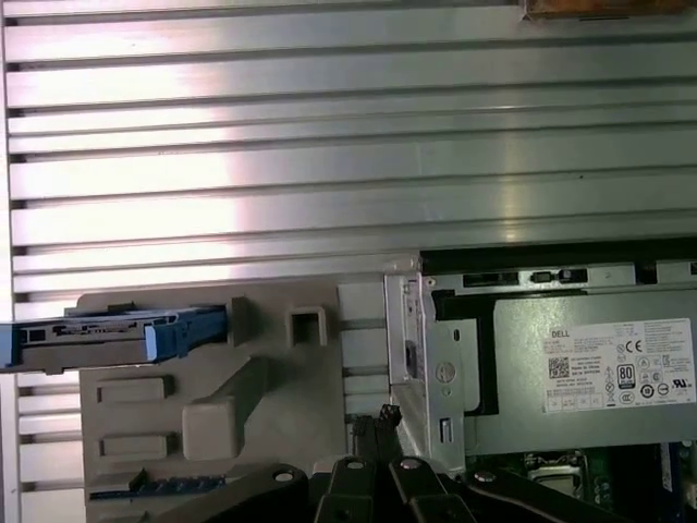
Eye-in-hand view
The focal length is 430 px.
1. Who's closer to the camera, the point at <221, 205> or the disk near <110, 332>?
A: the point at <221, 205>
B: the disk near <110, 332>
B
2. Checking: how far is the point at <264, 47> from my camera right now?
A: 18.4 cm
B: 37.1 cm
B
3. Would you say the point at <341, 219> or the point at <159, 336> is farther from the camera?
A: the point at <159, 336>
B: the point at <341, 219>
B
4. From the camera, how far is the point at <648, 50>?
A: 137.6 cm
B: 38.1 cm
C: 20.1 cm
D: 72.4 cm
B
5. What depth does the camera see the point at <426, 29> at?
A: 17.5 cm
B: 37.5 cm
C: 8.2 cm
B
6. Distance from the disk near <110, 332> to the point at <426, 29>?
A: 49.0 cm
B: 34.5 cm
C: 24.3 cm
B
